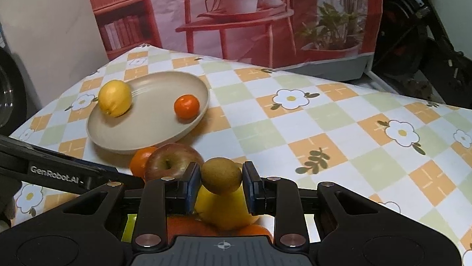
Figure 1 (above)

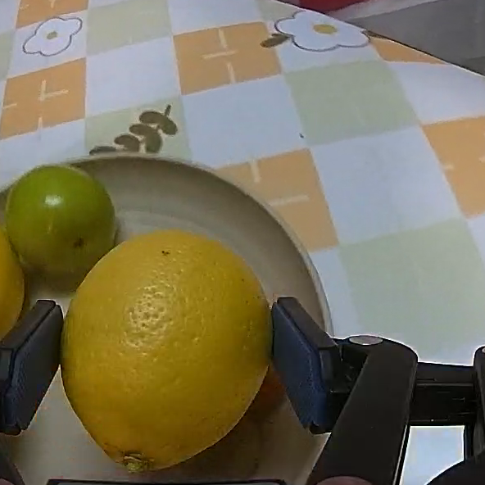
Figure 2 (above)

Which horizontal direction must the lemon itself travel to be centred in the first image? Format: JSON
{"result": "right"}
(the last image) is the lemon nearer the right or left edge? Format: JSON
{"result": "left"}
